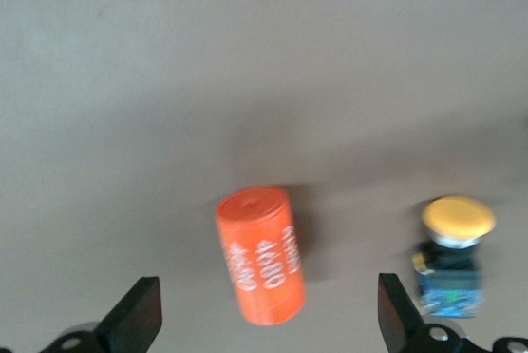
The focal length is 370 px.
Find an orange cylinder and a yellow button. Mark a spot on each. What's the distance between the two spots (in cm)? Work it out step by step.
Orange cylinder: at (254, 221), depth ~ 21.4 cm
Yellow button: at (455, 216), depth ~ 22.9 cm
Gap across the image ~ 12.3 cm
Depth gap = 22.9 - 21.4 = 1.5 cm
Total distance = sqrt(gap across the image**2 + depth gap**2) = sqrt(12.3**2 + 1.5**2) = 12.4 cm
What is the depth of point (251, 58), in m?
0.22
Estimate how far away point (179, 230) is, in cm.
26.6
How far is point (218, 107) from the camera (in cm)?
23.3
